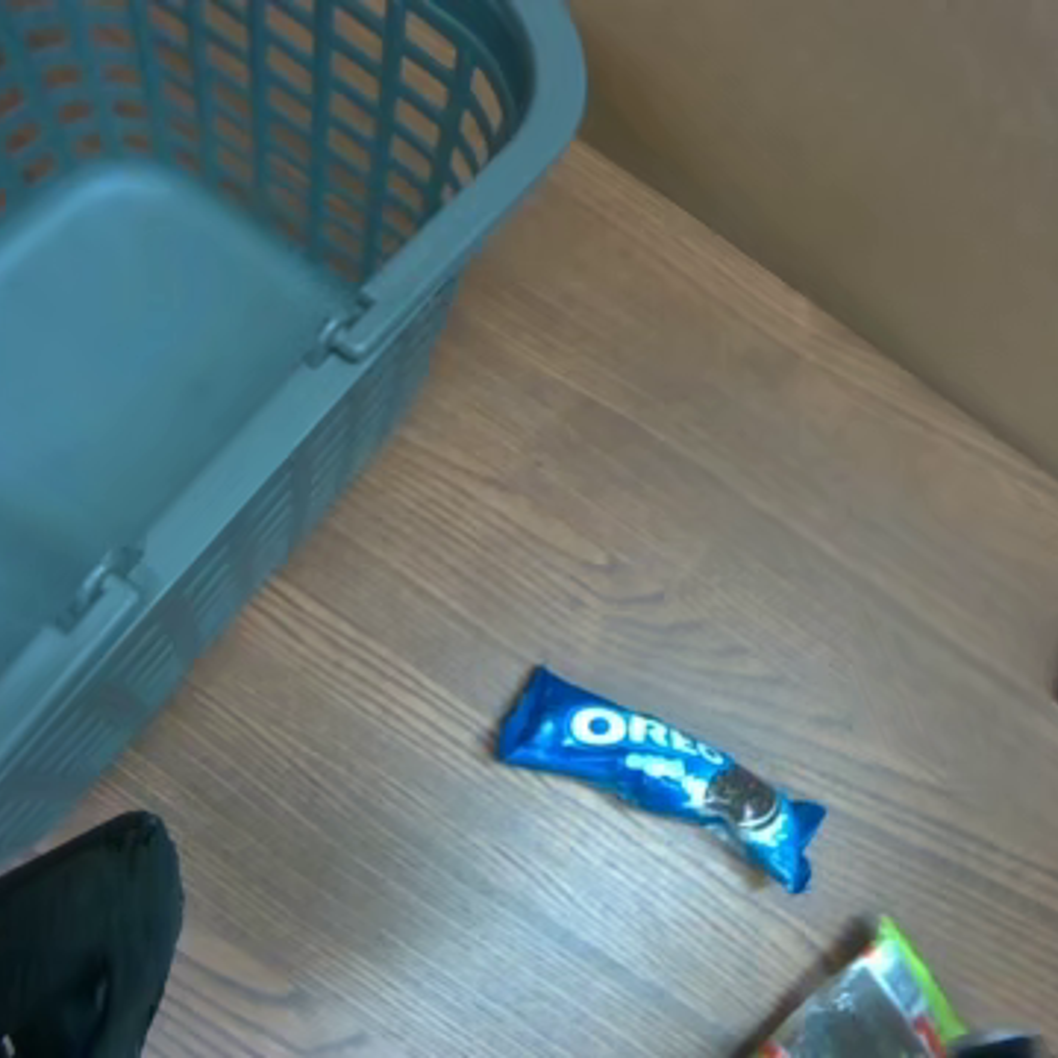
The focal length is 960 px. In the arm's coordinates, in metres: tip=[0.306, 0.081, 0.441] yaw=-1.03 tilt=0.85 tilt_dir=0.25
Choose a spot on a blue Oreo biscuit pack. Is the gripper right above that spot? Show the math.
Blue Oreo biscuit pack: at (577, 736)
Going straight down, the gripper lands at: (390, 871)
Error right in the image ≈ 0.089 m
Error up in the image ≈ 0.072 m
Image right, in the arm's axes = (cos(yaw), sin(yaw)) = (cos(-1.03), sin(-1.03)) = (0.515, -0.857)
Image up, in the arm's axes = (-sin(yaw), cos(yaw)) = (0.857, 0.515)
Move = error right × image right + error up × image up = 0.089 × (0.515, -0.857) + 0.072 × (0.857, 0.515) = (0.108, -0.039) m
New position = tip + move = (0.306, 0.081) + (0.108, -0.039) = (0.414, 0.042) m
Length of the move = √(0.108² + (-0.039)²) = 0.115 m
Lined up (within 0.02 m)? 0.115 ≥ 0.02, so no
